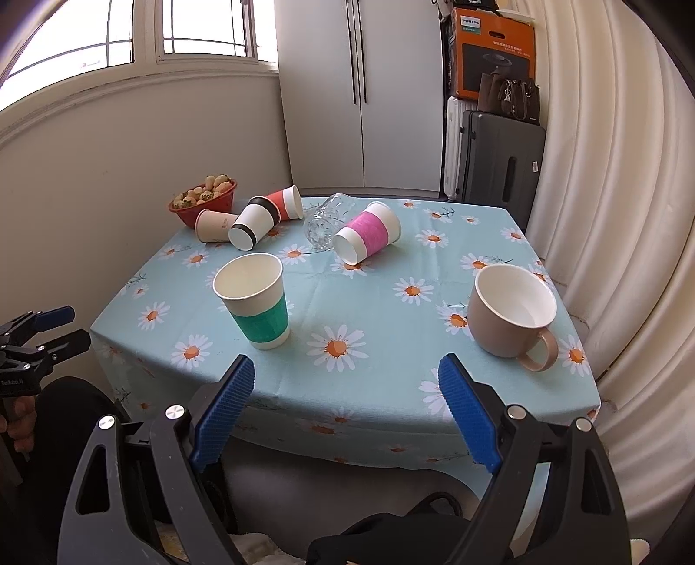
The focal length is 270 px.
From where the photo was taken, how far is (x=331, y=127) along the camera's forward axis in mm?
1474

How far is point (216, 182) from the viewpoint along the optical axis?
1.969ft

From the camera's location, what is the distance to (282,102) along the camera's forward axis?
139.8 cm

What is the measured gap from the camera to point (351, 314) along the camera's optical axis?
33.4 cm

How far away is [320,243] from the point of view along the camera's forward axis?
0.449 meters

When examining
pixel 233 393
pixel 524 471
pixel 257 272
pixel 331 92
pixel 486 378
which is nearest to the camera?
pixel 524 471

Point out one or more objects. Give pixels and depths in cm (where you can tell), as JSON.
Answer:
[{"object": "black-banded cup", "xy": [253, 223], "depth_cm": 45.1}, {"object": "pink-banded cup", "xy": [367, 231], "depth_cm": 38.6}, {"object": "green-banded paper cup", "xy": [256, 301], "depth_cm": 24.3}, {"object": "beige mug", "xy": [511, 311], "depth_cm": 28.3}, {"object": "tan cup", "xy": [212, 225], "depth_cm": 46.9}, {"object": "clear glass", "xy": [325, 222]}]

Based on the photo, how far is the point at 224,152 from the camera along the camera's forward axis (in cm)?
105.5

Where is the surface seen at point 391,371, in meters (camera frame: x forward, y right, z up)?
(0.267, 0.049, -0.086)

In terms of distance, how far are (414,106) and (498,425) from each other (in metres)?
1.705

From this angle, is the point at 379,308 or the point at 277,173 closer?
the point at 379,308

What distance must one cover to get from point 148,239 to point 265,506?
0.885 m

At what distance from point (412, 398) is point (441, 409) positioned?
3.1cm

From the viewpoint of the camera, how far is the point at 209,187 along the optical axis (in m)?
0.602

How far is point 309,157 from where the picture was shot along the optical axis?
1.636 m

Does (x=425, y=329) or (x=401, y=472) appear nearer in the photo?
(x=425, y=329)

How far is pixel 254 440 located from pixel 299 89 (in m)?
1.790

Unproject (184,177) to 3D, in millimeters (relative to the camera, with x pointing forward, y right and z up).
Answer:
(852, -631, 439)
